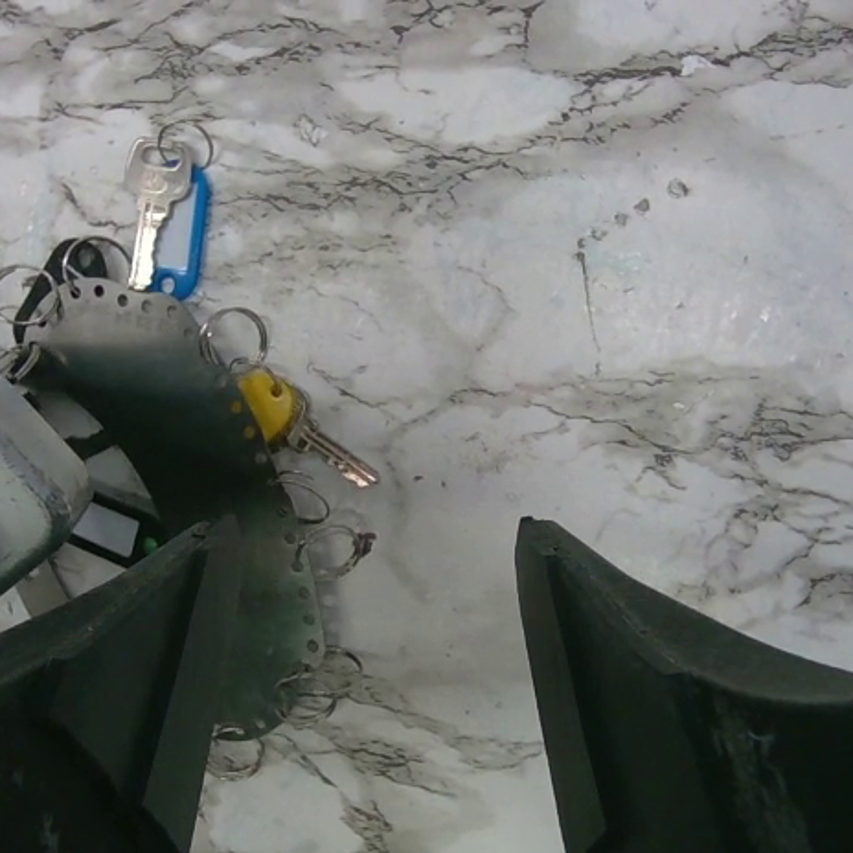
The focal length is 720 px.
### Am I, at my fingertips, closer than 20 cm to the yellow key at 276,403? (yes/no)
yes

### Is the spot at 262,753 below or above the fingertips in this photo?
below

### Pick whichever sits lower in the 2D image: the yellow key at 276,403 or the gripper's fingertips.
the gripper's fingertips

